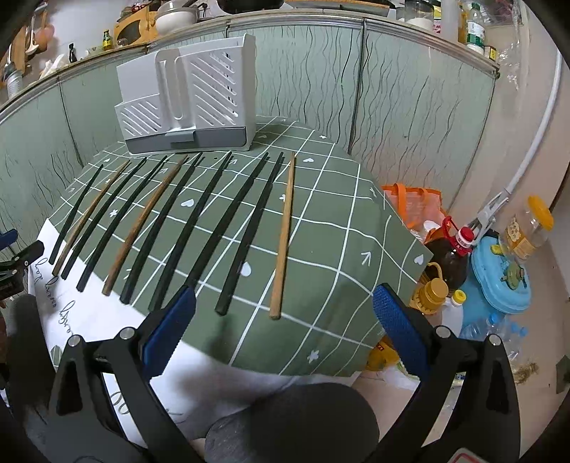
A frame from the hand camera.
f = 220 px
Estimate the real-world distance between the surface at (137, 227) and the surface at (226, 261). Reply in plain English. The distance from the surface at (137, 227) to the surface at (226, 261) is 11.3 centimetres.
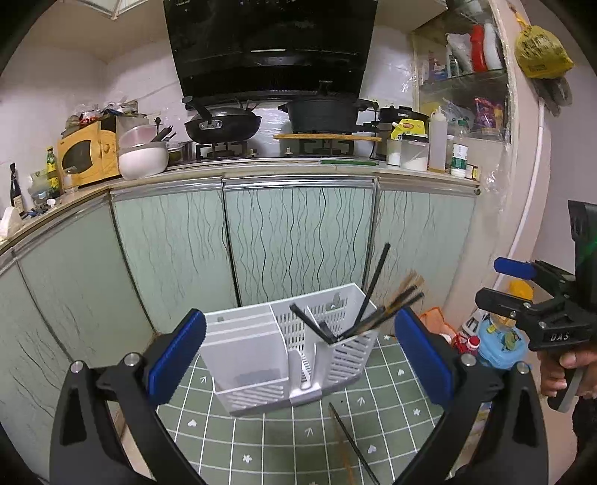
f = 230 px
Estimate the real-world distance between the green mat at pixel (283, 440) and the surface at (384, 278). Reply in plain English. The distance from the green mat at pixel (283, 440) to the surface at (384, 278) is 63.0 centimetres.
